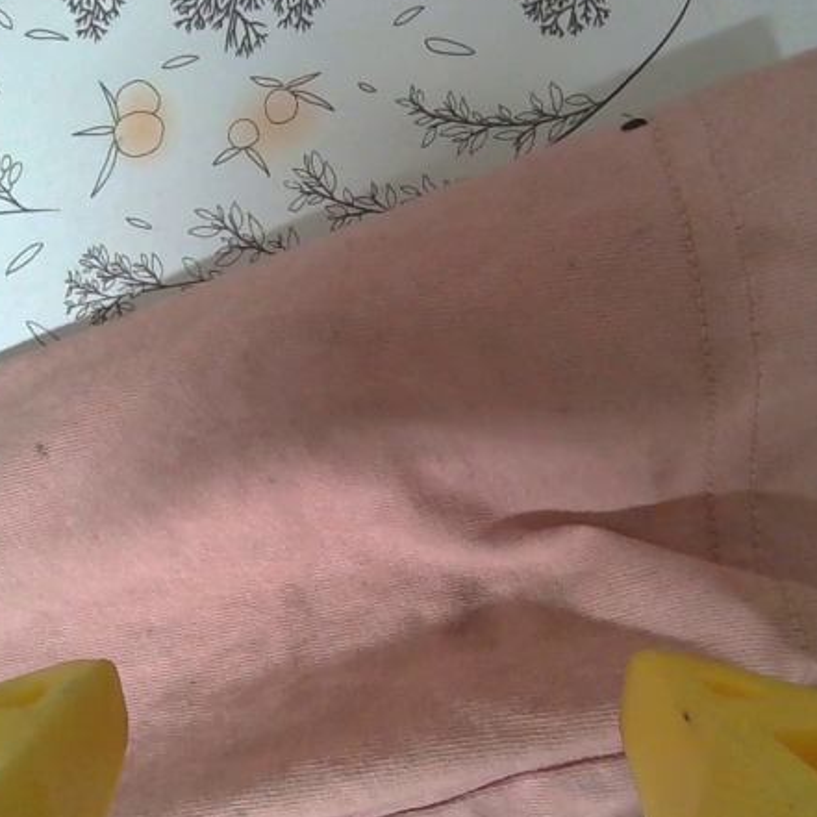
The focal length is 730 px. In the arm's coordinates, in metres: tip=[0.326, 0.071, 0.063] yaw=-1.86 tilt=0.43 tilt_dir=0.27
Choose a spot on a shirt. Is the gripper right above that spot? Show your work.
Shirt: at (378, 452)
Going straight down, the gripper lands at: (428, 581)
Gap right in the image ≈ -0.008 m
Gap up in the image ≈ 0.025 m
Image right, in the arm's axes = (cos(yaw), sin(yaw)) = (cos(-1.86), sin(-1.86)) = (-0.285, -0.958)
Image up, in the arm's axes = (-sin(yaw), cos(yaw)) = (0.958, -0.285)
Move = gap right · image right + gap up · image up = -0.008 · (-0.285, -0.958) + 0.025 · (0.958, -0.285) = (0.026, 0.001) m
Target = tip + move = (0.326, 0.071) + (0.026, 0.001) = (0.352, 0.072) m
Distance to move = √(0.026² + 0.001²) = 0.026 m
Lined up (within 0.02 m)? 0.026 ≥ 0.02, so no
